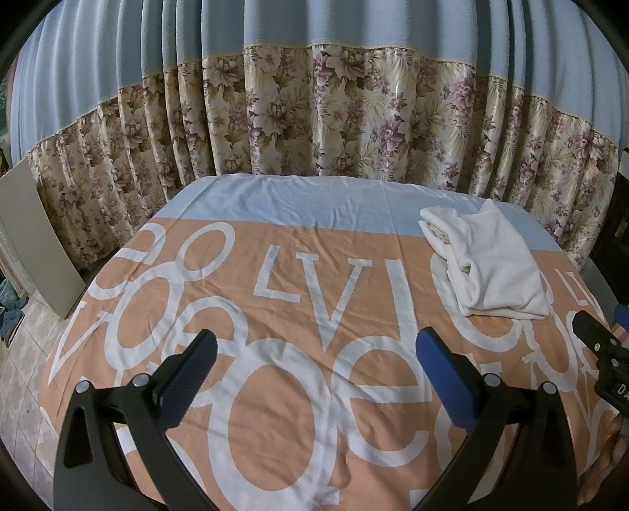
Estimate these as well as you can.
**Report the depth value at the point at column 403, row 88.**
The depth is 0.534 m.

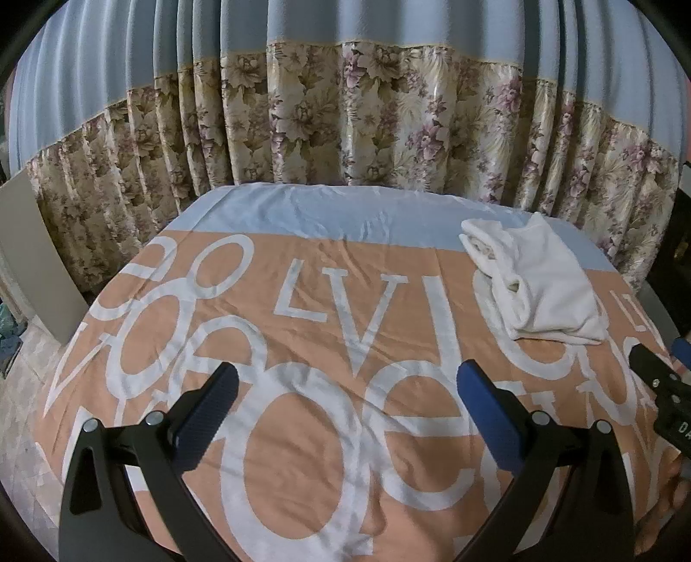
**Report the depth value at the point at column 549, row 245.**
The depth is 0.347 m.

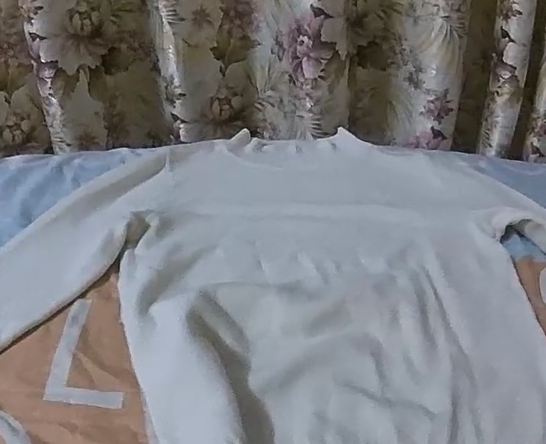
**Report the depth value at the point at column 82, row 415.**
The depth is 0.287 m.

